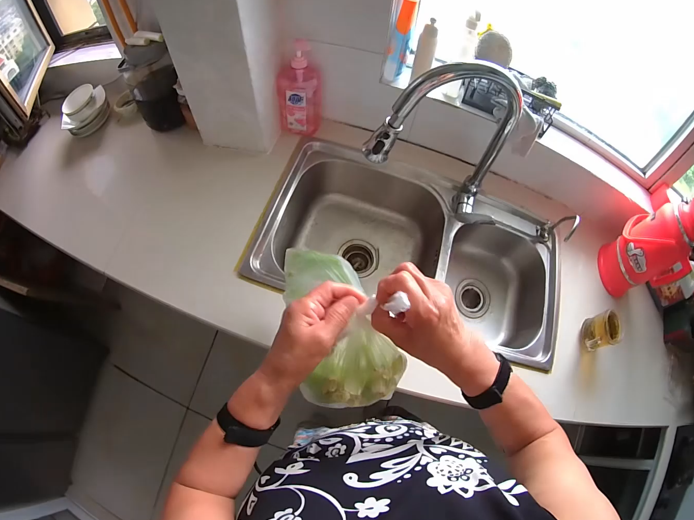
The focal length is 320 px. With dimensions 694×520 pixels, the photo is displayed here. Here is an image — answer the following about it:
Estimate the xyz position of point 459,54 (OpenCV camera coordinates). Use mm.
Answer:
(259, -440, 559)

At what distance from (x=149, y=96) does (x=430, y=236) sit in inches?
33.41

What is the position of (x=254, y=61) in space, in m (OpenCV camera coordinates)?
(-0.169, -0.385, 0.512)

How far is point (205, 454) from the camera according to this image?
274mm

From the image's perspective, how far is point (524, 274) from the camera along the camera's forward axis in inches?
30.93

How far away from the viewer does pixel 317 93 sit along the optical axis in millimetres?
671

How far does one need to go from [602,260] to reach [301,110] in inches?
37.59

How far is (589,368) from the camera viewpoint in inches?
24.70

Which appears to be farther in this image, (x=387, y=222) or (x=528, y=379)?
(x=387, y=222)

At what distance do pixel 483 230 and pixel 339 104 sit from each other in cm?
53.6

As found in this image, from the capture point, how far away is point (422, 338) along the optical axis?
30.5 centimetres

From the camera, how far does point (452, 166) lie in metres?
0.808

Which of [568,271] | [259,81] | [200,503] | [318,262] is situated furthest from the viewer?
[568,271]

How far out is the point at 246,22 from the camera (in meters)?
0.430

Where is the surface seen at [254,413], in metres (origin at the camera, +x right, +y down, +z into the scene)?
(-0.091, 0.159, 0.293)

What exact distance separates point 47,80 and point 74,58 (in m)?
0.259

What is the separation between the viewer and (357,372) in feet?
1.089

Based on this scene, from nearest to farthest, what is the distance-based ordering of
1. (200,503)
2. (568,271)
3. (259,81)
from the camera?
1. (200,503)
2. (259,81)
3. (568,271)

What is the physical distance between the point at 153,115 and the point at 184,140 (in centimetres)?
12.3

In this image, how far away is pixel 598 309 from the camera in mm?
676

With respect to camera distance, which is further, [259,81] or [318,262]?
[259,81]

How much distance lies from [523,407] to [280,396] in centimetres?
27.6

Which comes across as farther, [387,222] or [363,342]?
[387,222]
